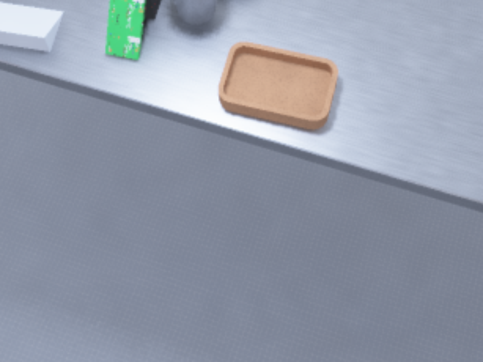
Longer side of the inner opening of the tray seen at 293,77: 13.0 cm
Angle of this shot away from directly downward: 23°
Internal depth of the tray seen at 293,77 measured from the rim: 1.8 cm
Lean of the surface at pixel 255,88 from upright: 90°
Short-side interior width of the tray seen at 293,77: 7.9 cm
